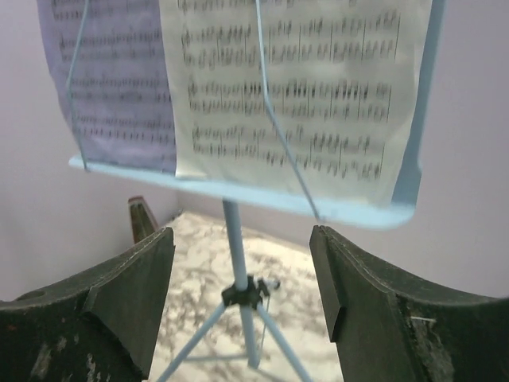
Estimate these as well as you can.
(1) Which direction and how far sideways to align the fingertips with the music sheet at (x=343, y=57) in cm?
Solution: Right: 6.8 centimetres
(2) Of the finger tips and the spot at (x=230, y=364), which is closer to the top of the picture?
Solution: The finger tips
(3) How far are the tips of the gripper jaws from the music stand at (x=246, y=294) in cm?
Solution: 33.5 centimetres
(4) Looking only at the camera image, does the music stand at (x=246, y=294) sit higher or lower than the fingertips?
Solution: Lower
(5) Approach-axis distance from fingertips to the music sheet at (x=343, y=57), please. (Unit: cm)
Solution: 13.2 centimetres
